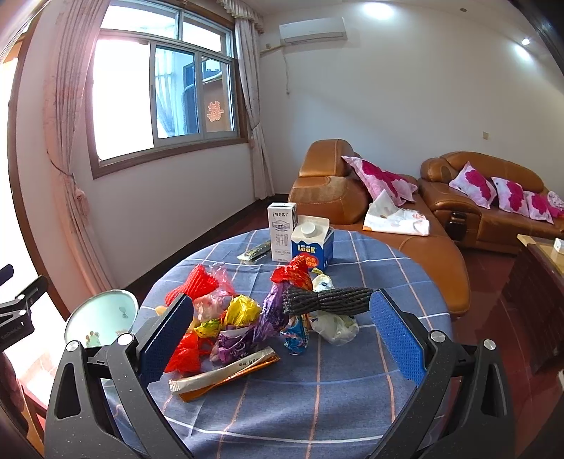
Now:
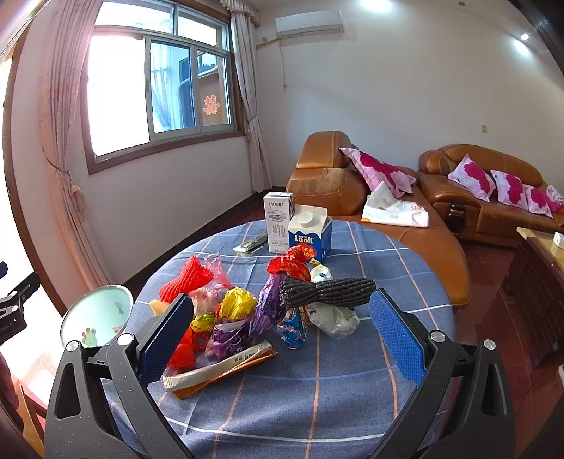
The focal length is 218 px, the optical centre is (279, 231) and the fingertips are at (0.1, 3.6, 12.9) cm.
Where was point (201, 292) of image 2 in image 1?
[206, 299]
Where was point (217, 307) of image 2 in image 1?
[222, 314]
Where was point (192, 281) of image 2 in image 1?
[198, 288]
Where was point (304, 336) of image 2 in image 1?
[306, 343]
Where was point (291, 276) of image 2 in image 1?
[294, 286]
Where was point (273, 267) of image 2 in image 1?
[277, 277]
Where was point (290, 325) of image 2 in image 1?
[293, 332]
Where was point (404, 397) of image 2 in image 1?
[401, 401]
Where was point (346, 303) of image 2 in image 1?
[347, 312]
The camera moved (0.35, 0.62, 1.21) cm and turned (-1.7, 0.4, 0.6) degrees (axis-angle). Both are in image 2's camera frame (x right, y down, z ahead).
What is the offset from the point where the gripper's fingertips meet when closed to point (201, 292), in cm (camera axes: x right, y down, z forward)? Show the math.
In image 1: (206, 299)
Lens distortion: small
Corrected for the turn = (206, 299) rotated by (1.7, -0.4, -0.6) degrees = (206, 293)
Disparity in x = 206 - 201 = 5 px, too small to triangulate
Depth: about 32.4 cm
Right of the camera: about -12.5 cm
Down from the camera: about 9.8 cm
From the fingertips = (right, down, depth) - fingertips = (-12.5, 9.8, 32.4) - (0.1, 3.6, 12.9) = (-12.6, 6.2, 19.5) cm
Between the fingers? no
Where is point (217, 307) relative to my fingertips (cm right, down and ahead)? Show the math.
In image 1: (222, 314)
Lens distortion: small
Corrected for the turn = (222, 314) rotated by (1.7, -0.4, -0.6) degrees = (222, 307)
Disparity in x = 222 - 217 = 5 px, too small to triangulate
Depth: about 29.2 cm
Right of the camera: about -8.9 cm
Down from the camera: about 10.9 cm
From the fingertips = (right, down, depth) - fingertips = (-8.9, 10.9, 29.2) - (0.1, 3.6, 12.9) = (-9.0, 7.3, 16.3) cm
Between the fingers? no
